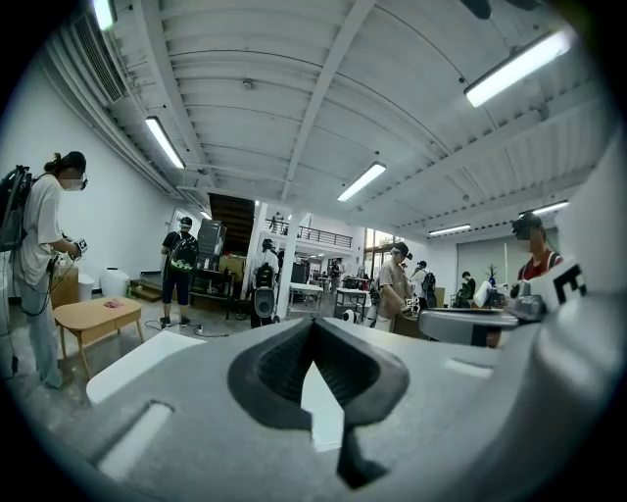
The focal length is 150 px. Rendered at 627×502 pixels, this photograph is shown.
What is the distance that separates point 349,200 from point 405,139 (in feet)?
6.153

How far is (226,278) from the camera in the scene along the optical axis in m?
2.536

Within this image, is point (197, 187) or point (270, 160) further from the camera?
point (197, 187)

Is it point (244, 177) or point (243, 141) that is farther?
point (244, 177)

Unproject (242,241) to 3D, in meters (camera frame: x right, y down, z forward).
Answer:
(-2.212, -0.223, 4.472)

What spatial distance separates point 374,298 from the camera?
1.667 meters

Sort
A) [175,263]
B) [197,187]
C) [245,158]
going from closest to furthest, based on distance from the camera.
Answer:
[175,263] < [245,158] < [197,187]

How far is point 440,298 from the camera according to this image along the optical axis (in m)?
4.185

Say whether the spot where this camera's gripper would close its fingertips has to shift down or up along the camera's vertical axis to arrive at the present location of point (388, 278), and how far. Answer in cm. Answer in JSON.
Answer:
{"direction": "down", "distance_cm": 29.3}

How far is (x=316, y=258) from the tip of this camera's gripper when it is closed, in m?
4.741

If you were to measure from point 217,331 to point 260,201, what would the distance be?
2800mm

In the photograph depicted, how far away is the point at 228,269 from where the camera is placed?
2866mm

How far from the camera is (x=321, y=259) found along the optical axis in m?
4.868

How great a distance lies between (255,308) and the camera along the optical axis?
2.077m

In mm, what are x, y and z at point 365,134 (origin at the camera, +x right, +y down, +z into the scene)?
(675, -1420, 1513)

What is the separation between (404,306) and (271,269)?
1.865m

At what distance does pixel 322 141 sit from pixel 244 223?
3215mm

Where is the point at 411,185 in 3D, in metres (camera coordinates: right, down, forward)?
(1.688, -1.060, 2.101)

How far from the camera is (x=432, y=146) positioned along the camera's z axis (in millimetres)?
1366

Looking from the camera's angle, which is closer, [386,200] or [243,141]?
[243,141]

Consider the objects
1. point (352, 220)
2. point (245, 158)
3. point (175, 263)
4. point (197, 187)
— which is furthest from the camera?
point (352, 220)

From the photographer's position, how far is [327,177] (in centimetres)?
255.5

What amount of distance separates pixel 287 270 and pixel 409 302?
8.070 feet

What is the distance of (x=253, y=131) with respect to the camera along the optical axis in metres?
1.629

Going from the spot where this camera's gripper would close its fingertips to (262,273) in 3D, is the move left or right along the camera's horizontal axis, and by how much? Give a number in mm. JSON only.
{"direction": "left", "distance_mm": 774}

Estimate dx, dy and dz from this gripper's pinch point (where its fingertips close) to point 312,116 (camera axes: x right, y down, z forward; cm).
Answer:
(-0.4, -145.9, 114.6)

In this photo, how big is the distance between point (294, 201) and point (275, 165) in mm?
1188
